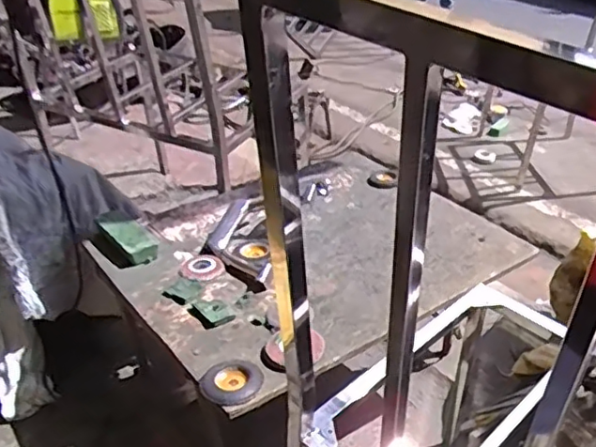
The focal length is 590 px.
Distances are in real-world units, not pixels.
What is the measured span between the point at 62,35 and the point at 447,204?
1.894 m

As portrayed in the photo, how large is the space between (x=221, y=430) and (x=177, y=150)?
143.8 centimetres

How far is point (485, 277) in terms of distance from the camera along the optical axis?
1.145m

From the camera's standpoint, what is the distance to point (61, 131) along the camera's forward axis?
265.3cm

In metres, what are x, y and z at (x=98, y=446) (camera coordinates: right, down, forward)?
(-0.412, 0.468, 1.246)

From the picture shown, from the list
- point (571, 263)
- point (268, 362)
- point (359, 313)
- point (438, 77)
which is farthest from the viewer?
point (571, 263)

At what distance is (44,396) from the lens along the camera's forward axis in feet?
4.614

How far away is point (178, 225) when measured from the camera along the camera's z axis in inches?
55.07

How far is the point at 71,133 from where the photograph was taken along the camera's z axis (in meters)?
2.680

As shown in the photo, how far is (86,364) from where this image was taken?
152.3 centimetres

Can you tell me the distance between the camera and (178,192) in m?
2.396

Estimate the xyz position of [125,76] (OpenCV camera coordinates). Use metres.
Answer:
(-0.635, -0.536, 2.520)

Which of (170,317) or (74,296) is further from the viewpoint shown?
(74,296)

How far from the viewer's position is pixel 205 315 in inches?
42.26

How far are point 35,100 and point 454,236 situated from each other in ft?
4.182

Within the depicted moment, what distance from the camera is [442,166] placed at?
9.337 feet

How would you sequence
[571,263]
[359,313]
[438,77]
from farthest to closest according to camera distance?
1. [571,263]
2. [359,313]
3. [438,77]

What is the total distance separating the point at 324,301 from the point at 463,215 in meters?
0.453

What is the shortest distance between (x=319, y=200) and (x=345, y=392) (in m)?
0.674

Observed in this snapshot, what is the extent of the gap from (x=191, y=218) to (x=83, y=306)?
1.176ft

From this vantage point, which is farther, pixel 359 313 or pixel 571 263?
pixel 571 263

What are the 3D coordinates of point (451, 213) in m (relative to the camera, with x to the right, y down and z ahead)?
(0.364, -0.022, 1.369)
